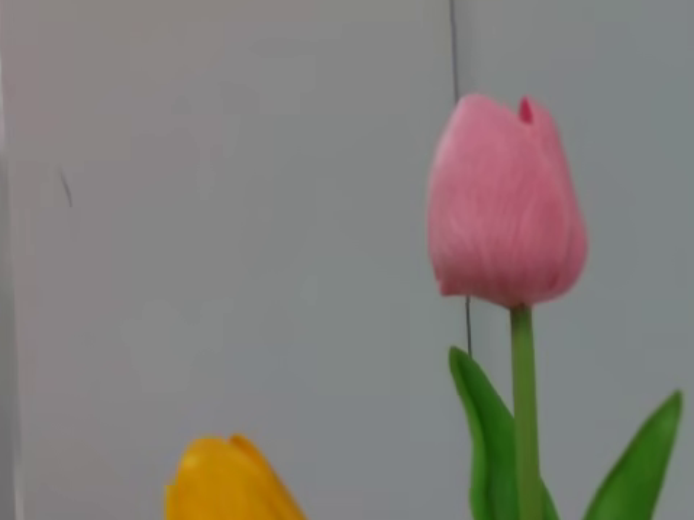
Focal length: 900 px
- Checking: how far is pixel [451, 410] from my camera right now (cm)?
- 80.7 cm.
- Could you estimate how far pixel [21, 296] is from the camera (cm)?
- 65.2 cm.
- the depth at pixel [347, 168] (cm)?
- 76.3 cm.
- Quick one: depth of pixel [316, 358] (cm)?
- 75.2 cm.
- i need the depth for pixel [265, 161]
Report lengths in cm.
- 73.2 cm.
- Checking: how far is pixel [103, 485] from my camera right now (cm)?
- 67.7 cm.
